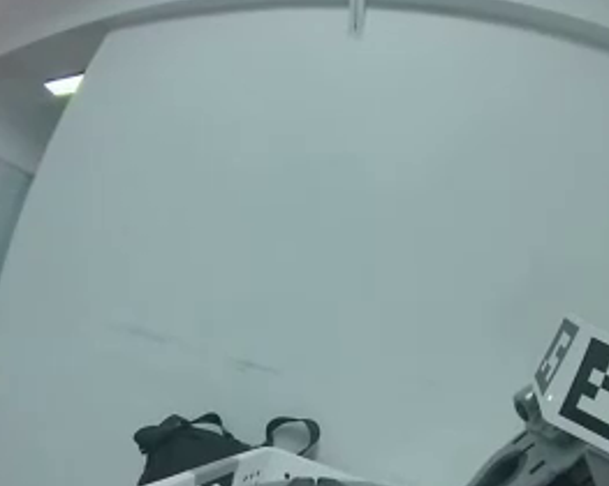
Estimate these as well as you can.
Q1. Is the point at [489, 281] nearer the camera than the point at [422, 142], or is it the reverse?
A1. The point at [489, 281] is in front.

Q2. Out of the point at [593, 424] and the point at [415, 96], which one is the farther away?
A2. the point at [415, 96]

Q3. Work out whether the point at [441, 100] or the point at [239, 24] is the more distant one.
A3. My answer is the point at [239, 24].

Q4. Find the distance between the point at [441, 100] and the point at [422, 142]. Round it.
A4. Around 15 centimetres, point to point.

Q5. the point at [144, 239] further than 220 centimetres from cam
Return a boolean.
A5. false

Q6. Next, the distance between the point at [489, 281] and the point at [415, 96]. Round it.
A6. Just about 52 centimetres.

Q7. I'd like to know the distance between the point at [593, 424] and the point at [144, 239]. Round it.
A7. It's about 99 centimetres.

